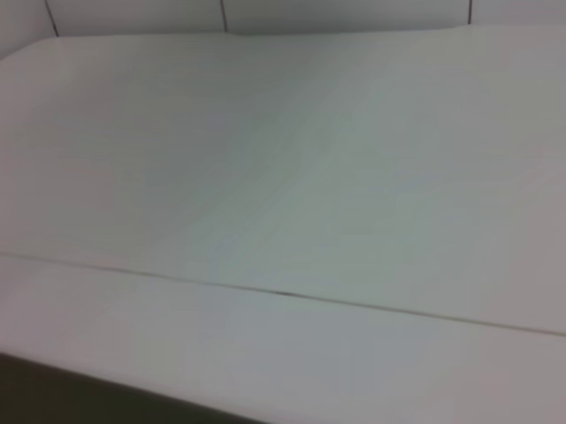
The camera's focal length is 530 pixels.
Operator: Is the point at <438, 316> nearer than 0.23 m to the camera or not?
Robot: No
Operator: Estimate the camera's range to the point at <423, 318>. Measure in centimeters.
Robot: Close to 34.2 cm.
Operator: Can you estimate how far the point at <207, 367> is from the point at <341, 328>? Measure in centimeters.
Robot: Estimated: 8.7 cm.
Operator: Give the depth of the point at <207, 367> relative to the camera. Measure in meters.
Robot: 0.329 m or so.
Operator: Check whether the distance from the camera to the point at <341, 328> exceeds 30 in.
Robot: No
